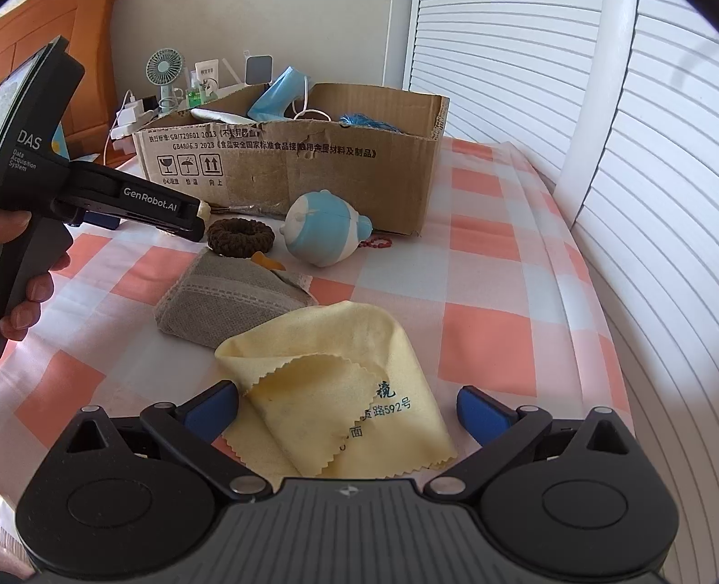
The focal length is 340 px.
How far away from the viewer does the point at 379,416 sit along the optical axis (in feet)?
0.440

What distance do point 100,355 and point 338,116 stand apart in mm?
391

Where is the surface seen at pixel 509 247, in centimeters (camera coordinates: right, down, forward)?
(11.5, -3.5, 24.3)

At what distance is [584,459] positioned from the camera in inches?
2.38

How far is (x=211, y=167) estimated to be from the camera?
229 mm

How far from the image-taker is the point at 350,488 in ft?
0.194

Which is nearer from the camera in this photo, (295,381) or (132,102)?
(295,381)

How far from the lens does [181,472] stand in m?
0.058

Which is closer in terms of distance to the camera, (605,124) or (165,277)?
(165,277)

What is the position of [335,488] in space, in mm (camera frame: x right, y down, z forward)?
(-5, 39, 59)

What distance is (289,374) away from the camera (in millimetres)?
138

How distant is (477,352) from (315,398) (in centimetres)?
8.8

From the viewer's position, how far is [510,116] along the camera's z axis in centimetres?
46.6

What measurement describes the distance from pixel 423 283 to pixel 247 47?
949 millimetres

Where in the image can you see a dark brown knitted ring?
(241,237)

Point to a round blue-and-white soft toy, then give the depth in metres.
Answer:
(326, 227), 0.188 metres

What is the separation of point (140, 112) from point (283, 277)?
32.42 inches

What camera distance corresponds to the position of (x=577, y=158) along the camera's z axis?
30.7cm

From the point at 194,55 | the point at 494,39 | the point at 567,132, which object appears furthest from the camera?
the point at 194,55
